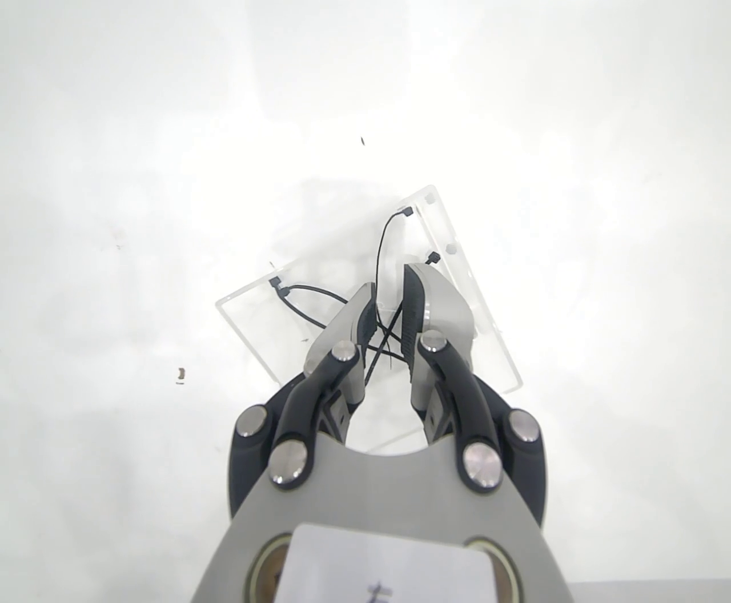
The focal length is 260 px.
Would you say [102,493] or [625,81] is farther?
[102,493]

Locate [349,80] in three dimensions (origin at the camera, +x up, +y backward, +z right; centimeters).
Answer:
(9.0, -11.3, -1.7)

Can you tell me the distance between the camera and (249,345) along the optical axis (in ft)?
0.49

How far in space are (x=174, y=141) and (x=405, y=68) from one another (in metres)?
0.11

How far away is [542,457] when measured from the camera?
6.3cm

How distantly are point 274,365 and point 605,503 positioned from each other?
0.27 m

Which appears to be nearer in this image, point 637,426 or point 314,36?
point 314,36

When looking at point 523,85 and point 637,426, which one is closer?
point 523,85

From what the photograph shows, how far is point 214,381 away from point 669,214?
0.899ft

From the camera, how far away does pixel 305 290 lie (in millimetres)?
142

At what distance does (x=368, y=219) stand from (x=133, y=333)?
151 mm

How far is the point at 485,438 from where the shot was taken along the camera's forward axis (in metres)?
0.06

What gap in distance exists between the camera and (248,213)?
129 mm

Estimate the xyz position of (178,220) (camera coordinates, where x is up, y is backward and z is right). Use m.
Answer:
(0.031, -0.129, -0.106)

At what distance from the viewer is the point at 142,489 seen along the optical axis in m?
0.18

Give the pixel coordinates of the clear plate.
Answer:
(257, 317)

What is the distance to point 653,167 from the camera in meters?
0.13

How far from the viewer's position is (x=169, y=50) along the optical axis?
109 millimetres
